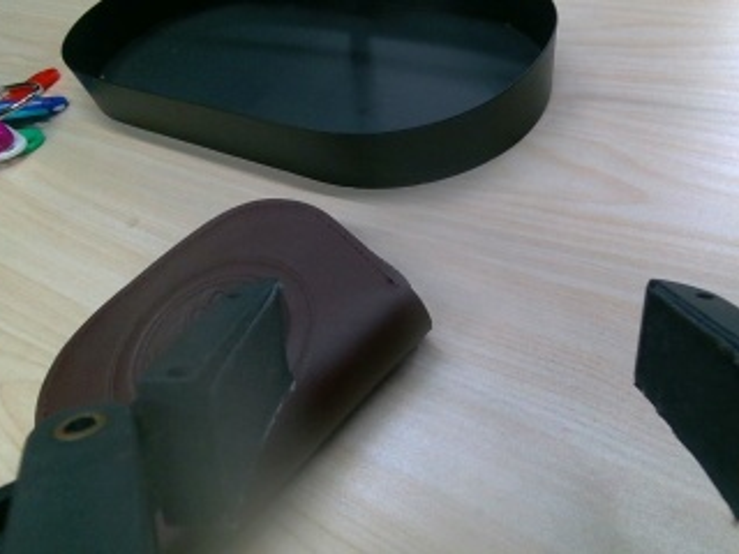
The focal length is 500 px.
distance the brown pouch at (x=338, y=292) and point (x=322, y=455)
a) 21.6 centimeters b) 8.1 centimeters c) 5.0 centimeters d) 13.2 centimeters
c) 5.0 centimeters
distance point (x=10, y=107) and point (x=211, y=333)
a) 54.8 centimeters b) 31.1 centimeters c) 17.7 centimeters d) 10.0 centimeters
b) 31.1 centimeters
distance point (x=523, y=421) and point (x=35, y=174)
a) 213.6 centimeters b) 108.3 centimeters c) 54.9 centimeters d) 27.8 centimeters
d) 27.8 centimeters
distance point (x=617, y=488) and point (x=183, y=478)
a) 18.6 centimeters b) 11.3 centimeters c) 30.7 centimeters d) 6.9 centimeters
b) 11.3 centimeters
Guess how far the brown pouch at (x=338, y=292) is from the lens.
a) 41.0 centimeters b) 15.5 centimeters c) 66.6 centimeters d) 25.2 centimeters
b) 15.5 centimeters
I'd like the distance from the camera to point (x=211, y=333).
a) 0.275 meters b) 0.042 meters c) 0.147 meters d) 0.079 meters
d) 0.079 meters
